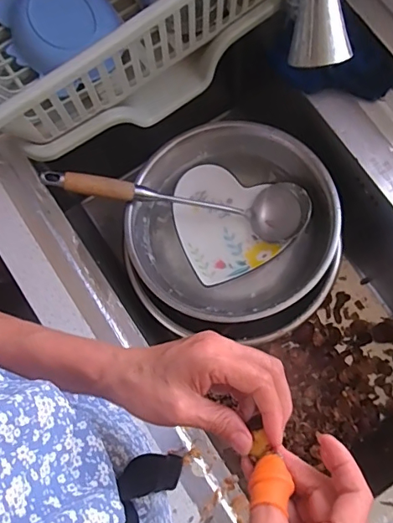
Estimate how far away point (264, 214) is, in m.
0.61
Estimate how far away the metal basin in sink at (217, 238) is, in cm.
67.7
